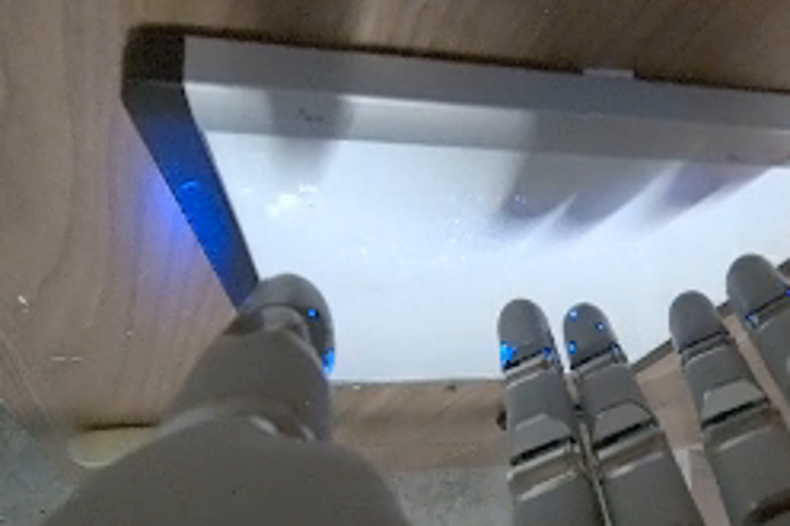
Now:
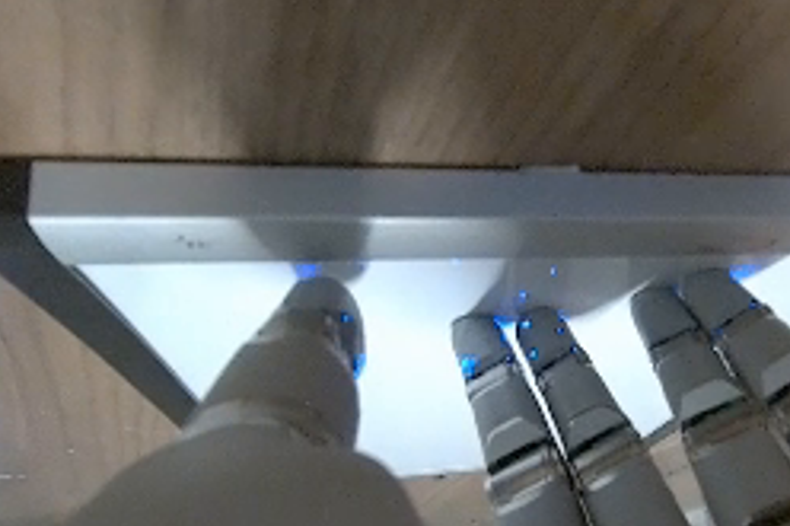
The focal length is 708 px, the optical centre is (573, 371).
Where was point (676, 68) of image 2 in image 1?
out of view
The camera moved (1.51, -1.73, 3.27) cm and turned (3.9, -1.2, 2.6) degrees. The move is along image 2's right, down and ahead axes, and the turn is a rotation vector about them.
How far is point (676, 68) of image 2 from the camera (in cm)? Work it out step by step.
Same point in image 1: out of view, so can't triangulate
Depth ≈ 12.7 cm
